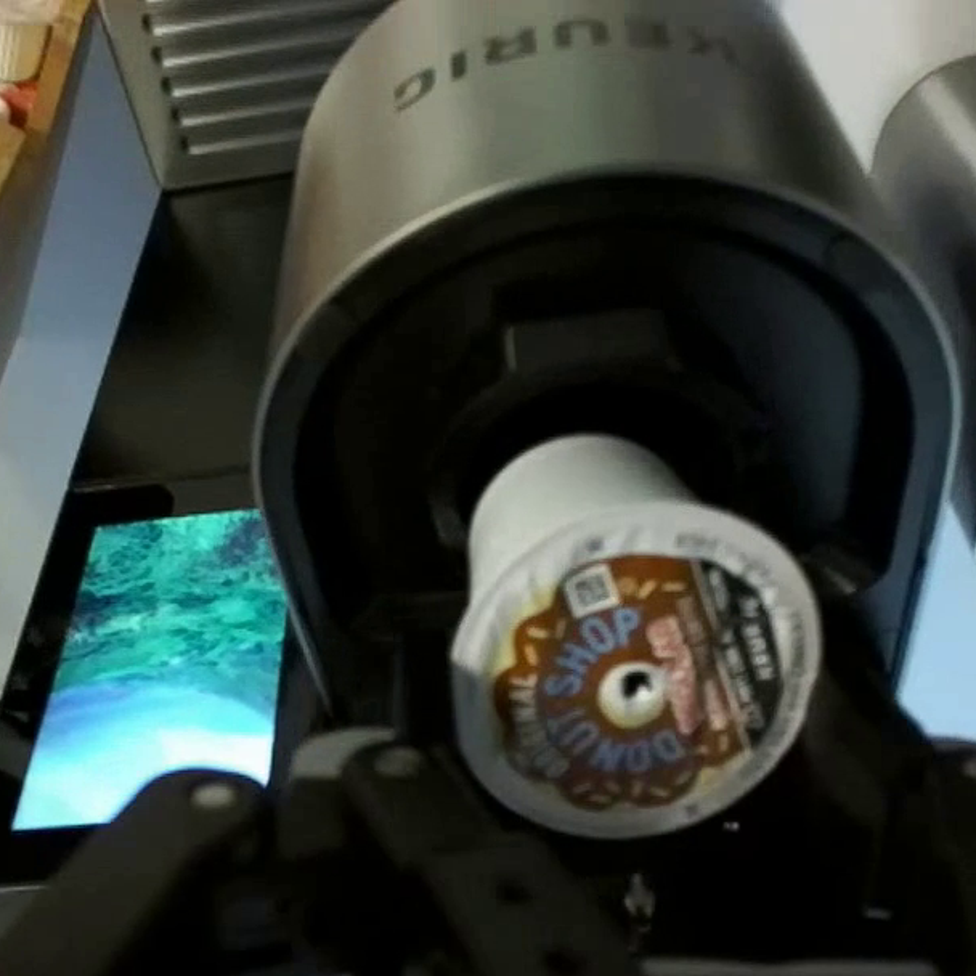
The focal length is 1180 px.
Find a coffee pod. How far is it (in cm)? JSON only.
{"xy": [639, 628], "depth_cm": 15.4}
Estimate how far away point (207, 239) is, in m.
0.415
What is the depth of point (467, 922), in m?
0.092
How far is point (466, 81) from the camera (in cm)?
19.3
